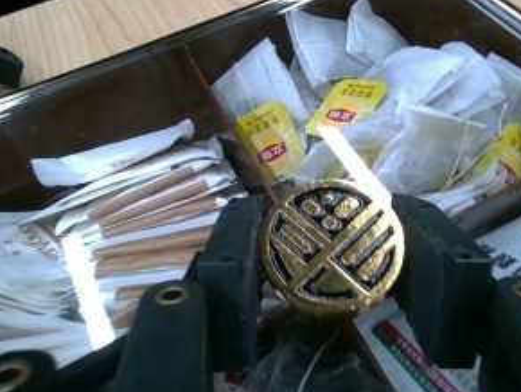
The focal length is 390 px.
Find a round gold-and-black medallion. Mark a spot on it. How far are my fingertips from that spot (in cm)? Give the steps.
Where the fingertips would meet: pixel (323, 220), depth ≈ 11.2 cm
Round gold-and-black medallion: pixel (333, 249), depth ≈ 8.6 cm
Forward = object depth − fingertip depth = 8.6 − 11.2 = -2.6 cm
Right of the fingertips ≈ 0.0 cm
Down from the fingertips ≈ 0.5 cm
Distance = √(forward² + right² + down²) = √((-2.6)² + 0.0² + 0.5²) = 2.6 cm
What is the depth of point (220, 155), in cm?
16.7
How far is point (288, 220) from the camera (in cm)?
9.0
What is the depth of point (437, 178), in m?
0.15
